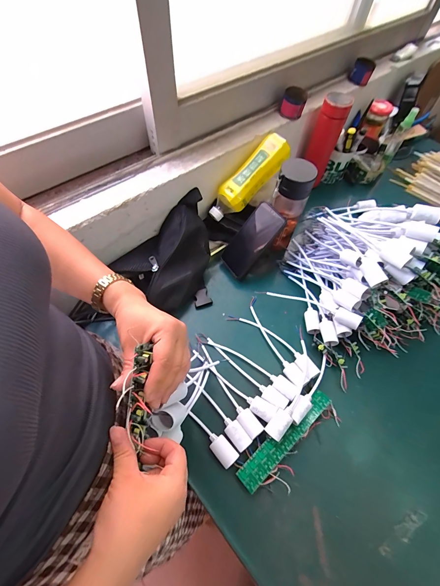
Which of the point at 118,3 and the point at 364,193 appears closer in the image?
the point at 118,3

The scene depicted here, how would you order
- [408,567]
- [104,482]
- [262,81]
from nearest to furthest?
[104,482] → [408,567] → [262,81]

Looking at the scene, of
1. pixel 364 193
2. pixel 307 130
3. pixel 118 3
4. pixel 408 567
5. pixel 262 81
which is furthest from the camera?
pixel 364 193

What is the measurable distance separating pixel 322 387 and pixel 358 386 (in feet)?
0.220

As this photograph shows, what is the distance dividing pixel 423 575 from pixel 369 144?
0.905 meters

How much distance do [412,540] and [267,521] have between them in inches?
8.72

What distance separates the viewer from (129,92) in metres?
0.454

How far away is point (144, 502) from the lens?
243 mm

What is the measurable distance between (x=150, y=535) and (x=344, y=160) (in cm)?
84.6

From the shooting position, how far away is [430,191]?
0.790m

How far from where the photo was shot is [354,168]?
0.784 m

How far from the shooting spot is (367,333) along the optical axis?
528mm

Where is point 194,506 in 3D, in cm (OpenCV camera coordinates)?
(-4.8, 39.6, 51.8)

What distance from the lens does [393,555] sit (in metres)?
0.413

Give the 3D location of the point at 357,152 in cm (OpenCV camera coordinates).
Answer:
(39.5, -40.5, 80.5)

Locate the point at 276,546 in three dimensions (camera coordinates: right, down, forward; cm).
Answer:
(8.3, 37.3, 41.0)

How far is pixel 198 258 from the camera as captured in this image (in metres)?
0.588

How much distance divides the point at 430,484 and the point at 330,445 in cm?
16.6

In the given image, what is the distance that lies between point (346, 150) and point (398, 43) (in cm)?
38.2

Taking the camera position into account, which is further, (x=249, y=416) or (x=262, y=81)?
(x=262, y=81)

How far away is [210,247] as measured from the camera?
2.126 ft

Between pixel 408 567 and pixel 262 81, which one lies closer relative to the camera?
pixel 408 567

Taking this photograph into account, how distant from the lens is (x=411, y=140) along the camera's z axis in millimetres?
869
